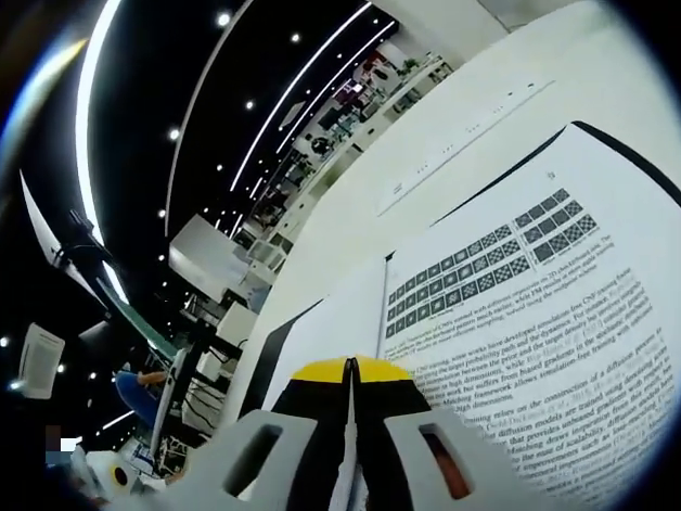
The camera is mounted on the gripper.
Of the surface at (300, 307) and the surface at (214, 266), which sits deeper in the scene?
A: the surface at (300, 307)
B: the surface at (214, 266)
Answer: B
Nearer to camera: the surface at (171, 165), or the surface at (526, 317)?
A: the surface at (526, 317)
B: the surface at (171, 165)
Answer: A
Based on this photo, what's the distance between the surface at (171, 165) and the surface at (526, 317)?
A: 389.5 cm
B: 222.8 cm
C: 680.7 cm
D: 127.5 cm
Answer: A
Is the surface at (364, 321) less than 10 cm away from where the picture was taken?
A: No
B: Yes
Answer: A
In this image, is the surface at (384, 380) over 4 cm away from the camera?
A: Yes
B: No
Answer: A
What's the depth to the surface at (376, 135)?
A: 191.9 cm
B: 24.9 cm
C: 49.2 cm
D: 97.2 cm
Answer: A
